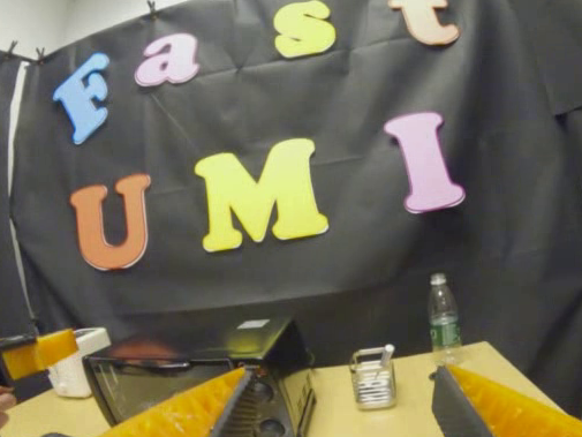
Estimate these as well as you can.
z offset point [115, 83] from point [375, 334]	27.2 cm.
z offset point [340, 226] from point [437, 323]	29.3 cm.
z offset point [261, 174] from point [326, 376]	28.5 cm.
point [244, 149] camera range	108.0 cm.
